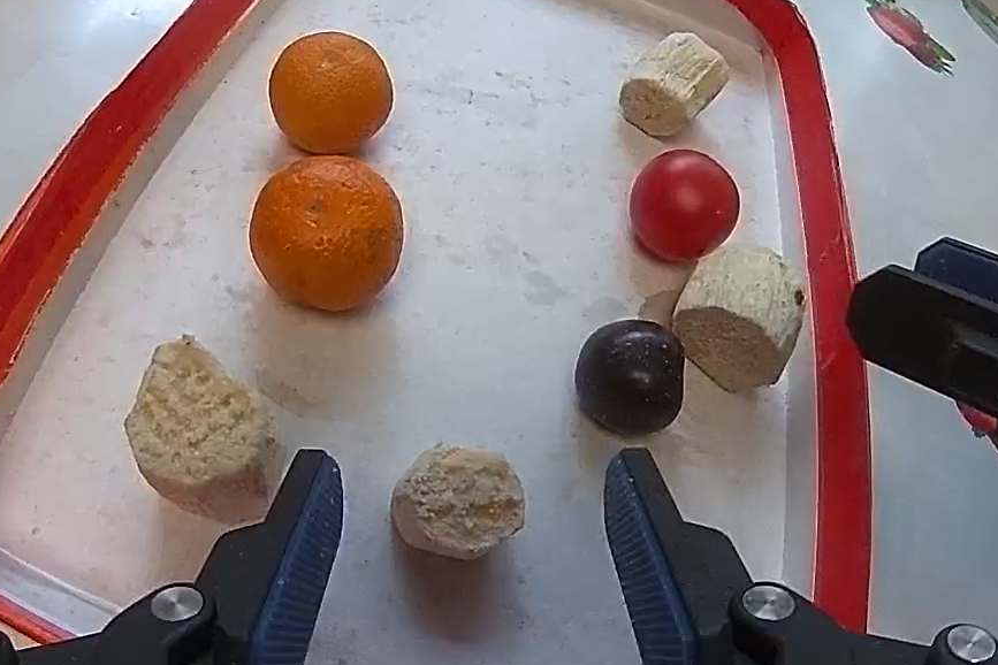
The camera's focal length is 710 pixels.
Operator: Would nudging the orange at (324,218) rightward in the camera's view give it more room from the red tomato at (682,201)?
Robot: No.
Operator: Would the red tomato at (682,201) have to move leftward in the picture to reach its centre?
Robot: Yes.
